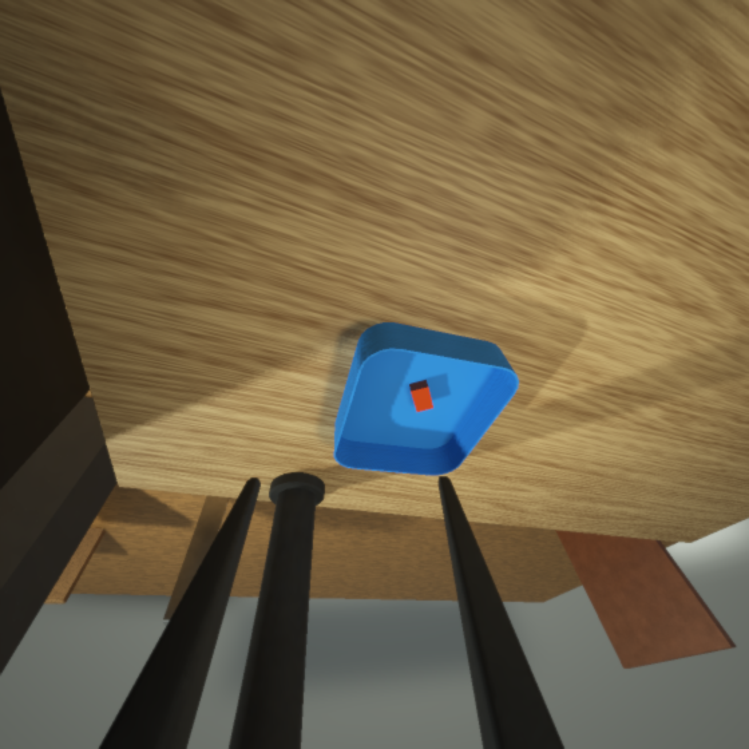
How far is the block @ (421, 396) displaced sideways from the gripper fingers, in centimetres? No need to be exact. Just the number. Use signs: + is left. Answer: -7
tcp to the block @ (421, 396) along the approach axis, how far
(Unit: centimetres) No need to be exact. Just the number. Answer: 21
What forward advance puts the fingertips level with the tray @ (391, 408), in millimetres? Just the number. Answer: 221
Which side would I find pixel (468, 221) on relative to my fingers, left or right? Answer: right
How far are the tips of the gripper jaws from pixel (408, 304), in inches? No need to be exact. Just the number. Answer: 9
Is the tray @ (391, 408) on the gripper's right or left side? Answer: right
